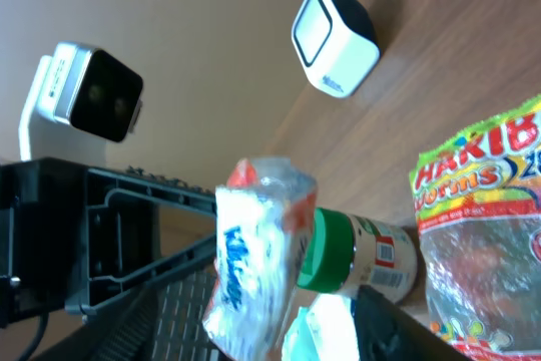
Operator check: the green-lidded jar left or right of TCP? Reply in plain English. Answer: Right.
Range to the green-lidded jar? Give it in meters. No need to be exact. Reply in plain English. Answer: Somewhere near 0.23 meters.
